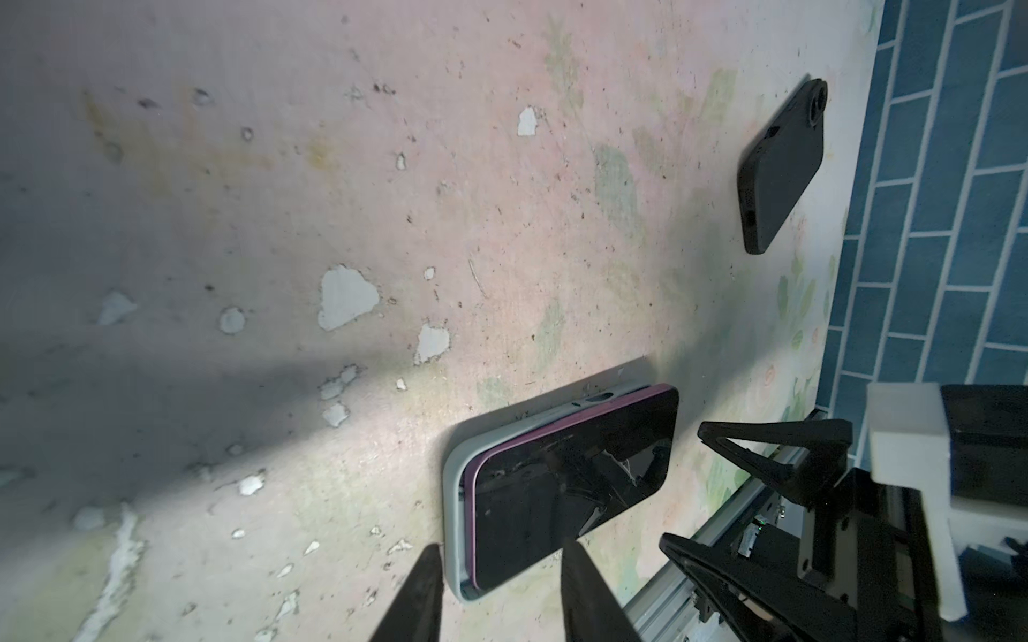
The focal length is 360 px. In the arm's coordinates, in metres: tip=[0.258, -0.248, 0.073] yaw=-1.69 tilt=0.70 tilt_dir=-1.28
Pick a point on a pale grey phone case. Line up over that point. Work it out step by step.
Pale grey phone case: at (453, 501)
Spot straight below the gripper: (401, 463)
Gap right in the image: about 0.017 m
Gap up in the image: about -0.018 m
Image right, in the arm's axes = (cos(yaw), sin(yaw)) = (cos(-1.69), sin(-1.69)) = (-0.119, -0.993)
Image up, in the arm's axes = (-sin(yaw), cos(yaw)) = (0.993, -0.119)
Move = gap right * image right + gap up * image up = 0.017 * (-0.119, -0.993) + (-0.018) * (0.993, -0.119) = (-0.020, -0.015) m
Target = tip + move = (0.258, -0.248) + (-0.020, -0.015) = (0.238, -0.263) m
Distance to move = sqrt((-0.020)^2 + (-0.015)^2) = 0.025 m
Lined up before the move (within 0.02 m)? 0.025 >= 0.02, so no
